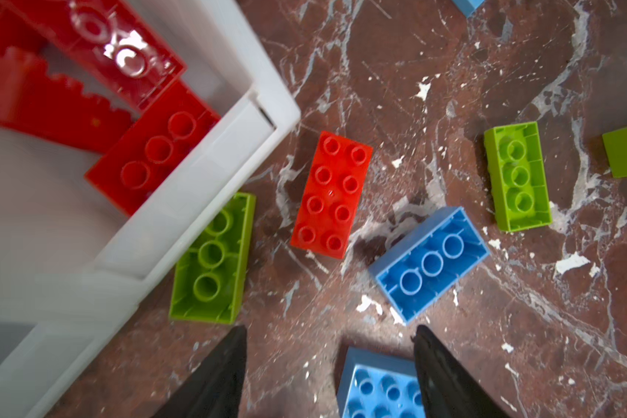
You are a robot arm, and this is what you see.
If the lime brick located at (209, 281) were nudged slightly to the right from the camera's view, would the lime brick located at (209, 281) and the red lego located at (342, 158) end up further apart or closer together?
closer together

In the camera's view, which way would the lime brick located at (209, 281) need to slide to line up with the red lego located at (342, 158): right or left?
right

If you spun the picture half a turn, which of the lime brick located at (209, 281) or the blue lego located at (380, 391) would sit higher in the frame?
the blue lego

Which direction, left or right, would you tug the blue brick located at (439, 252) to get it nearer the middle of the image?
left

